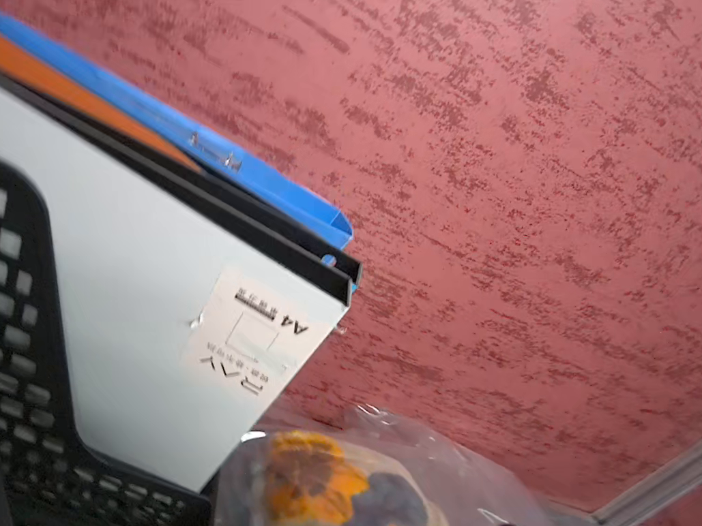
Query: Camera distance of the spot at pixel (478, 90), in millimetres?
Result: About 449 millimetres from the camera.
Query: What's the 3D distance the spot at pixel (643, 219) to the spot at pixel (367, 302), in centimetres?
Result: approx 30.1 centimetres
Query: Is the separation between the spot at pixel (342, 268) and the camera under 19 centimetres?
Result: No.
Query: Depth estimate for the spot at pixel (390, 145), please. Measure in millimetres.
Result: It's roughly 457 millimetres from the lens.
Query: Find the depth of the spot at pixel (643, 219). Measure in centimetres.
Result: 56.5 centimetres from the camera.
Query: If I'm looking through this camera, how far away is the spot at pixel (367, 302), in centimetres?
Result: Roughly 55.1 centimetres from the viewpoint.
